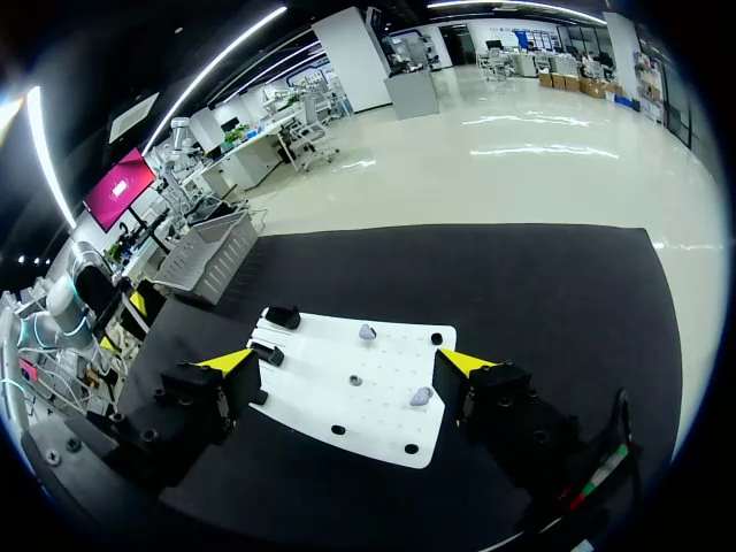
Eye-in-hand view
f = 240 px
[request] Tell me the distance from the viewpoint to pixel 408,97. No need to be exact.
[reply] 3.0 m
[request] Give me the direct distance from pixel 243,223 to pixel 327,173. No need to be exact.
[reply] 2.5 m
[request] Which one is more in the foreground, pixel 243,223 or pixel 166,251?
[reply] pixel 243,223
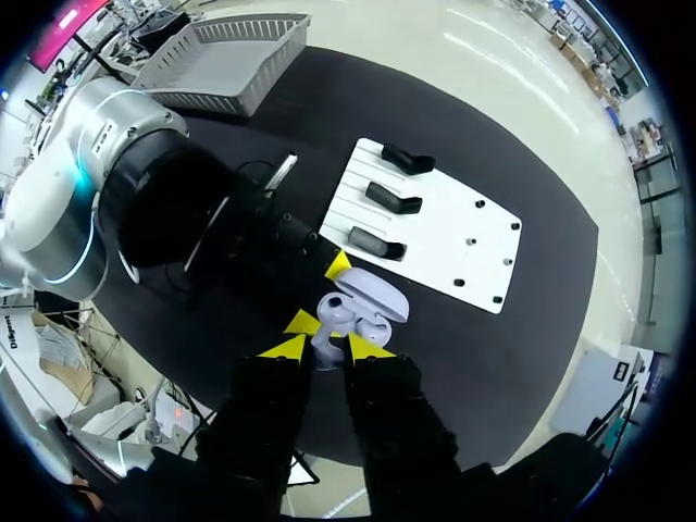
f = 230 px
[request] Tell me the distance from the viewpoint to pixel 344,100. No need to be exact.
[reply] 0.3 m
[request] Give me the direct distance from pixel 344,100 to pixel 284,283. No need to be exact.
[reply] 0.3 m
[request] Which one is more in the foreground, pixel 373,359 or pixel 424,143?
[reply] pixel 373,359
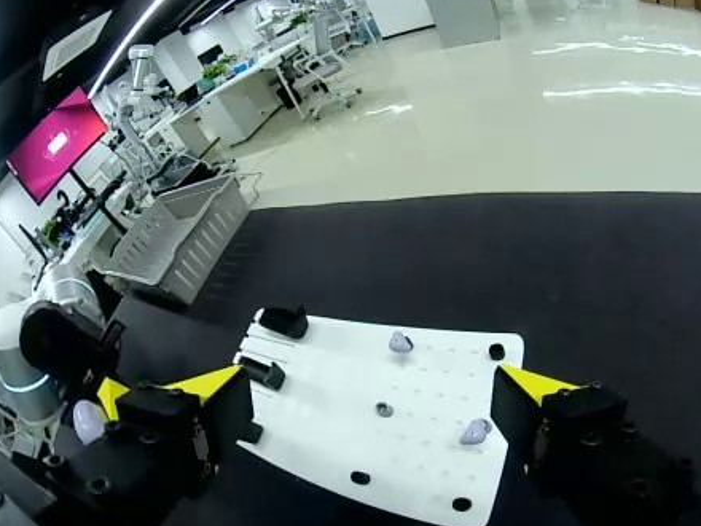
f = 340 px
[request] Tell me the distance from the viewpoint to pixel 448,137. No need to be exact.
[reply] 1.9 m
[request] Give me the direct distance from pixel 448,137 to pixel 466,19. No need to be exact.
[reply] 2.2 m
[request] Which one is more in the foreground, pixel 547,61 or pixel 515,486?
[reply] pixel 515,486
